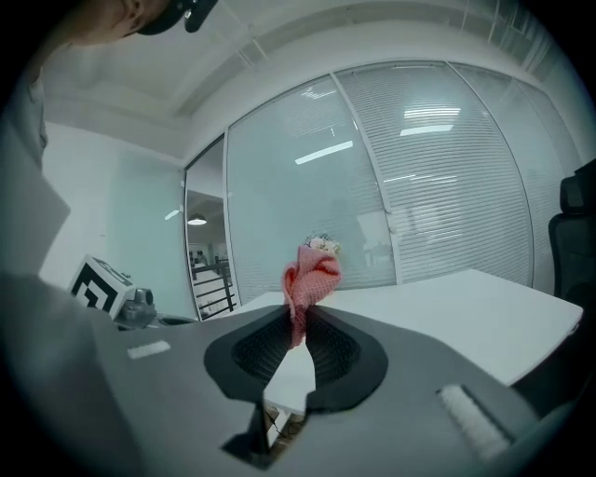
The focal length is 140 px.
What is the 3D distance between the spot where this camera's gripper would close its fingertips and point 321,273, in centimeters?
3.4

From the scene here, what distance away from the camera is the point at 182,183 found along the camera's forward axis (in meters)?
1.532

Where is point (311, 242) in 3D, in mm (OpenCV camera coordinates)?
(56, 34, 628)

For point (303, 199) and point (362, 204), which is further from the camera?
point (303, 199)

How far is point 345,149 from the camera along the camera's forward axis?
722mm

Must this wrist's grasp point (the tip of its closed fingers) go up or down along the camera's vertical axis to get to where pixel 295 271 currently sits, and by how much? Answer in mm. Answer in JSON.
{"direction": "up", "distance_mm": 24}

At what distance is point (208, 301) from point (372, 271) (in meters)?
2.234

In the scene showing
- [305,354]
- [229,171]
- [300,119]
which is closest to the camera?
[305,354]

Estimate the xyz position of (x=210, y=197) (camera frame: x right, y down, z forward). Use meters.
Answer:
(-0.954, -0.403, 1.348)

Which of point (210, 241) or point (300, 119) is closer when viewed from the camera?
point (300, 119)

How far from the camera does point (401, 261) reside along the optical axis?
23.57 inches

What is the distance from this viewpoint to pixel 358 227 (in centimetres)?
69.6

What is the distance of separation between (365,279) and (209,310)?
2.175 m

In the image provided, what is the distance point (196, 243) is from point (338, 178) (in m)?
1.768

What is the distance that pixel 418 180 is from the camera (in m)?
0.564

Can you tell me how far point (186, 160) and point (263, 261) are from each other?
6.245ft

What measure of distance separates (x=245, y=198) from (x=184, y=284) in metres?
1.337

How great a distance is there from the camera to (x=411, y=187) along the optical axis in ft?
1.908

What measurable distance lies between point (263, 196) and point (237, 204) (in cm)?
26.5

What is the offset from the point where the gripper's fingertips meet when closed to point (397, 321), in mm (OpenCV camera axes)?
(297, 203, 219)

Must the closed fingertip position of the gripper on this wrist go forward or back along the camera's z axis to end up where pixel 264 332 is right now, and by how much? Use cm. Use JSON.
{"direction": "back", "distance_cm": 3.8}

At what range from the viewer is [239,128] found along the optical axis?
3.645 feet

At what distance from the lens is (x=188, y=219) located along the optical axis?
60.56 inches

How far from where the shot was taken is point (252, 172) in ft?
3.268

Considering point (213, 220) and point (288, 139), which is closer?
point (288, 139)

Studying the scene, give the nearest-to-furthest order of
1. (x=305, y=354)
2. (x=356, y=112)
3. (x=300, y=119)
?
1. (x=305, y=354)
2. (x=356, y=112)
3. (x=300, y=119)

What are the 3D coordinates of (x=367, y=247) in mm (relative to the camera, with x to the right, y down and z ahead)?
(351, 62, 677)
